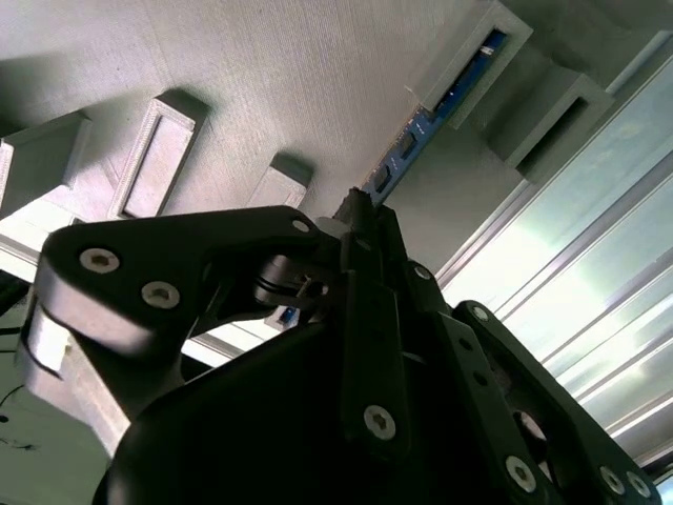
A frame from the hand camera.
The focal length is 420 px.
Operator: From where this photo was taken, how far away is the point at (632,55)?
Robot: 0.147 m
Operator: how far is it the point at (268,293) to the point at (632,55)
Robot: 0.152 m
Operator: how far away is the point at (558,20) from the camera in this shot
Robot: 0.141 m
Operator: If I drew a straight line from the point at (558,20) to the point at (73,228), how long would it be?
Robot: 0.160 m
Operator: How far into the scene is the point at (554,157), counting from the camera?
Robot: 0.144 m
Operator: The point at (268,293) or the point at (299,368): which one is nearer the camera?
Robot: the point at (299,368)
